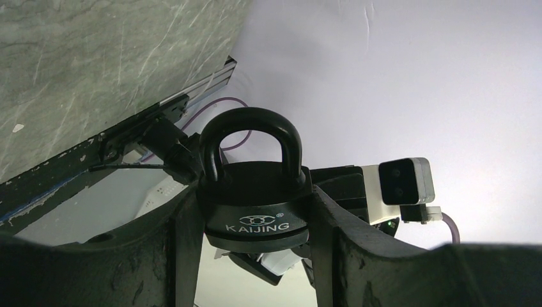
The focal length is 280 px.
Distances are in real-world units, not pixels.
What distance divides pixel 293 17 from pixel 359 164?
379 mm

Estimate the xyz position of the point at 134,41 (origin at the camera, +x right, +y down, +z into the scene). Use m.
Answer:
(-0.159, -0.133, 0.320)

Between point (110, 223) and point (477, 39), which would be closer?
point (477, 39)

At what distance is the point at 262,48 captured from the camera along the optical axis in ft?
2.08

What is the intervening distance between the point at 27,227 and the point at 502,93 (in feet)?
2.63

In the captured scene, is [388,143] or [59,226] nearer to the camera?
[59,226]

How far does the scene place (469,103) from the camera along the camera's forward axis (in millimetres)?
533

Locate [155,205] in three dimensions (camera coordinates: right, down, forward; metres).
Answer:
(-0.336, 0.147, 0.805)

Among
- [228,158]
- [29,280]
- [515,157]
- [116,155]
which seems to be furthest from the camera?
[228,158]

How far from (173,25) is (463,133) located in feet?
1.90

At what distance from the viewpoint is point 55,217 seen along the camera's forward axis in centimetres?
42.5

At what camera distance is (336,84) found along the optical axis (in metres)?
0.61

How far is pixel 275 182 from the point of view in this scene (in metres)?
0.12

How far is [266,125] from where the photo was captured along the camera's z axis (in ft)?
0.33

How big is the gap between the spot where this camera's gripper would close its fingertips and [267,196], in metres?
0.03

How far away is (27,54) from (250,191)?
236mm

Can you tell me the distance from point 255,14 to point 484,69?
1.502 feet

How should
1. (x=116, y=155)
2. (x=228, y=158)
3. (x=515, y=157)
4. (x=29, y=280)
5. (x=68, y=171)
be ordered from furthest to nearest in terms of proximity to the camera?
(x=228, y=158) → (x=515, y=157) → (x=116, y=155) → (x=68, y=171) → (x=29, y=280)

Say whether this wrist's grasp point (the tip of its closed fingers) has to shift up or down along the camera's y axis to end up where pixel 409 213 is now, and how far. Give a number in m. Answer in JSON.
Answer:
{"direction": "down", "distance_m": 0.037}

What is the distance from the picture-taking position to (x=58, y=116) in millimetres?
296

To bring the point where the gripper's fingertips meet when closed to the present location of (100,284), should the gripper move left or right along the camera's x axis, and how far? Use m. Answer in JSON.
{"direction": "left", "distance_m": 0.027}

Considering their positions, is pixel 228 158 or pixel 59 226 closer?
pixel 59 226

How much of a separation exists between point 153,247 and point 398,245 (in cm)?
6.4

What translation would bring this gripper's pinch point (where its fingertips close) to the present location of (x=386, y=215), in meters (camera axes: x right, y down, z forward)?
(0.120, 0.042, 0.122)

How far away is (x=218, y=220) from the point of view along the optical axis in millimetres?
120

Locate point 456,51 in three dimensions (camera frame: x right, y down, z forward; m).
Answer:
(0.339, -0.188, 0.496)

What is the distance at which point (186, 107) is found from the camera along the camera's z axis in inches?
22.99
